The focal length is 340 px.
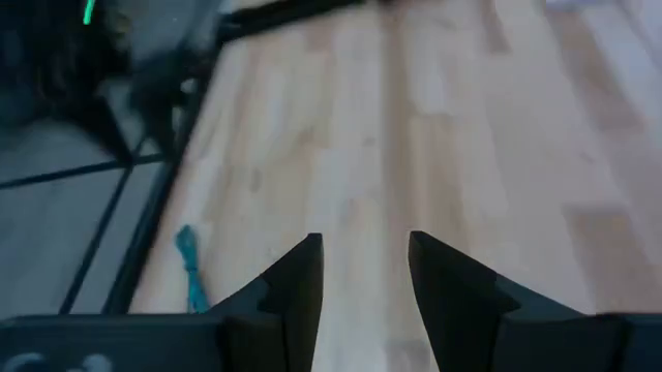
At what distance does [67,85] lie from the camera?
10.11 inches

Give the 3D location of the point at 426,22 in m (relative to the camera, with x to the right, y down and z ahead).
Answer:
(0.142, -0.257, 0.513)

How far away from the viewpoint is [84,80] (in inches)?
10.44

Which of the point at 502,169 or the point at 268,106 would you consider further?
the point at 268,106

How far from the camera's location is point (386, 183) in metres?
0.392

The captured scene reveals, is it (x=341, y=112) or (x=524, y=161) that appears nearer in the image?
(x=524, y=161)

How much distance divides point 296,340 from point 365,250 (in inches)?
11.77

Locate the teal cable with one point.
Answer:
(188, 270)

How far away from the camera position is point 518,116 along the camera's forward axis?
37.9cm

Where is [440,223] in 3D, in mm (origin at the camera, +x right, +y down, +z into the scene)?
(110, 36, 347)

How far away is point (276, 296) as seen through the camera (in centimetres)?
6.4

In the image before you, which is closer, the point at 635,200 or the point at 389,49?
the point at 635,200

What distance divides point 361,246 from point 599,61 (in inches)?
13.59

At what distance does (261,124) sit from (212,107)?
126 millimetres

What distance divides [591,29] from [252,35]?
1.815 feet

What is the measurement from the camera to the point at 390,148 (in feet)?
1.360

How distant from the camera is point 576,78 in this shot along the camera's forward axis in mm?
379

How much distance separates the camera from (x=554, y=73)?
1.282 ft
